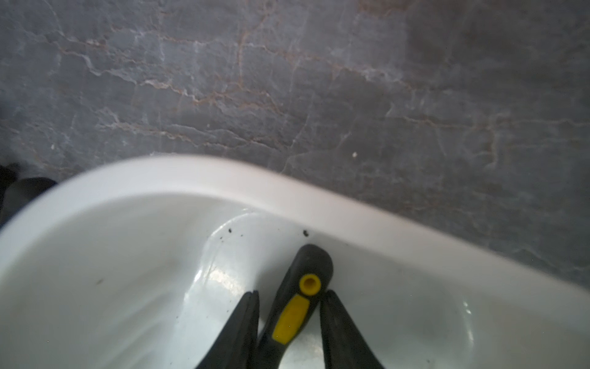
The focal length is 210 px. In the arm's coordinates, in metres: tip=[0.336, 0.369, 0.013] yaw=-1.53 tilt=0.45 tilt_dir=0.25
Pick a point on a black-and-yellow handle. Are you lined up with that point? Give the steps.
Black-and-yellow handle: at (304, 285)
Going straight down, the gripper lands at: (290, 301)
Gap right in the image ≈ 0.007 m
Gap up in the image ≈ 0.015 m
Image right, in the arm's axes = (cos(yaw), sin(yaw)) = (cos(-1.53), sin(-1.53)) = (0.041, -0.999)
Image up, in the arm's axes = (-sin(yaw), cos(yaw)) = (0.999, 0.041)
Move = gap right * image right + gap up * image up = 0.007 * (0.041, -0.999) + 0.015 * (0.999, 0.041) = (0.015, -0.006) m
New position = tip + move = (0.336, 0.369) + (0.015, -0.006) = (0.351, 0.363) m
Distance to move = sqrt(0.015^2 + (-0.006)^2) = 0.016 m
Lined up (within 0.02 m)? 0.016 < 0.02, so yes
